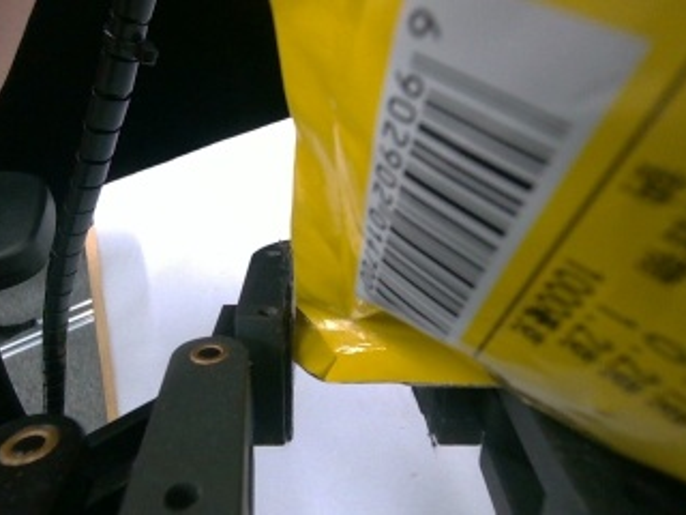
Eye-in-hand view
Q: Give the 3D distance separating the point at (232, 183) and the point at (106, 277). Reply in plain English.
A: approx 10.2 centimetres
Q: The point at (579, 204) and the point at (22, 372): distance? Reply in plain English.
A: Roughly 122.2 centimetres.
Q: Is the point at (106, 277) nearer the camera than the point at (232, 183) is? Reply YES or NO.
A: YES.
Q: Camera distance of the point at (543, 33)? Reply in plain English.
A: 4.7 centimetres, roughly.
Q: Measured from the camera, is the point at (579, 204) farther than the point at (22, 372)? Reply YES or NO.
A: NO.
